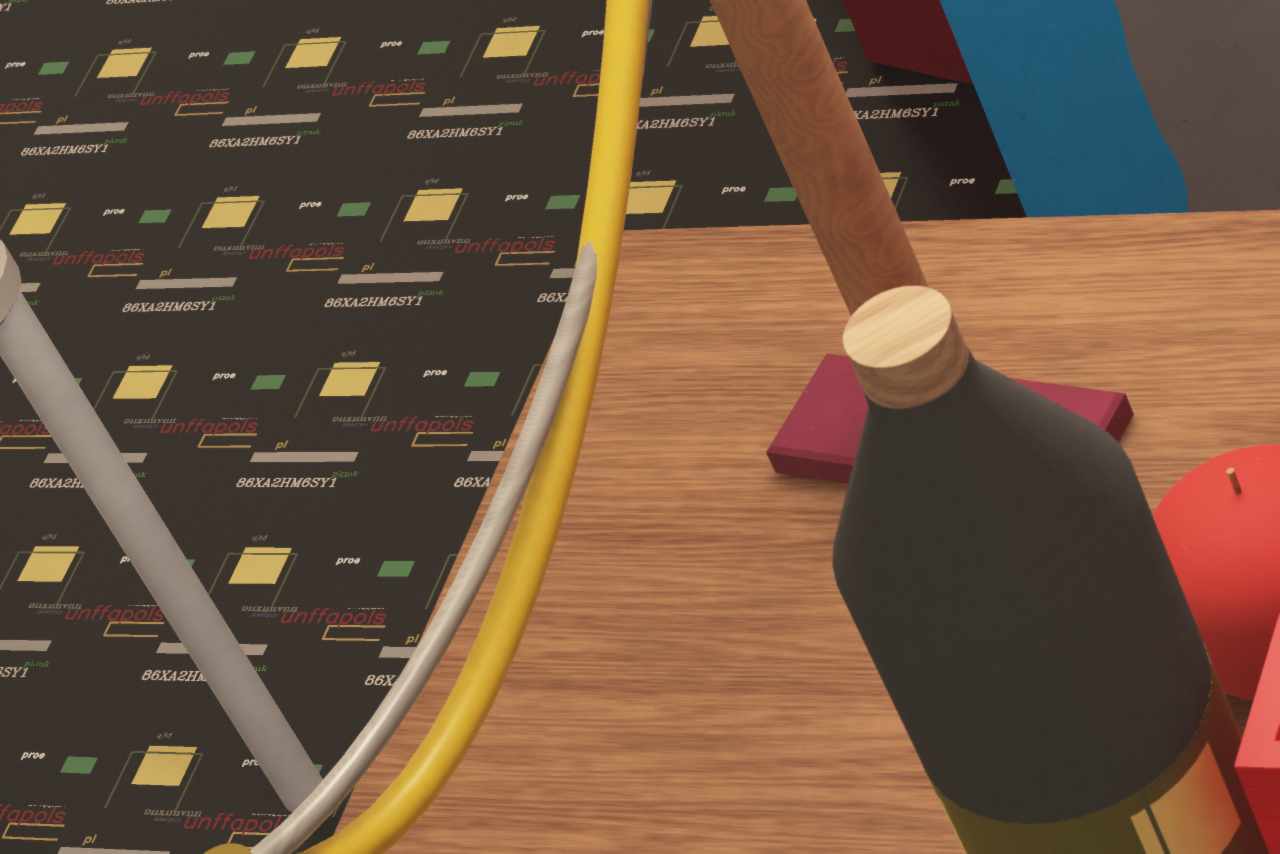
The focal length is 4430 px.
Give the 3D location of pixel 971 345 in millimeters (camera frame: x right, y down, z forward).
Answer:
(122, -30, 1626)

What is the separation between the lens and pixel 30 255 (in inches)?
125.46

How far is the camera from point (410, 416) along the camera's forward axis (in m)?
2.912

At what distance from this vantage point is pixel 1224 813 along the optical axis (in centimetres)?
126.8

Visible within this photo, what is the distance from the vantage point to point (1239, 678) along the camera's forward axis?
1.419 meters

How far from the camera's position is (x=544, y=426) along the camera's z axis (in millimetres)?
1375

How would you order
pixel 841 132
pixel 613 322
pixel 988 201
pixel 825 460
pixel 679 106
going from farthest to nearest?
pixel 679 106 → pixel 988 201 → pixel 613 322 → pixel 825 460 → pixel 841 132

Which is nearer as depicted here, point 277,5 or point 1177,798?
point 1177,798

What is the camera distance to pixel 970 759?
1.232 meters

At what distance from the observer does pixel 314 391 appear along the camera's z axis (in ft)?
9.729

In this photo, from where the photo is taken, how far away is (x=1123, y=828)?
124.6 centimetres

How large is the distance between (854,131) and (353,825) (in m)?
0.311

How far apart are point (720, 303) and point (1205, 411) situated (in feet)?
0.717

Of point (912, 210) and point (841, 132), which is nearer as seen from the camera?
point (841, 132)

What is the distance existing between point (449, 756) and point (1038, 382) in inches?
12.74

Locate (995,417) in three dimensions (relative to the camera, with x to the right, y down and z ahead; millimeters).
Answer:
(95, -3, 1181)

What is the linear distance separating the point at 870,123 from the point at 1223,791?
1719 millimetres
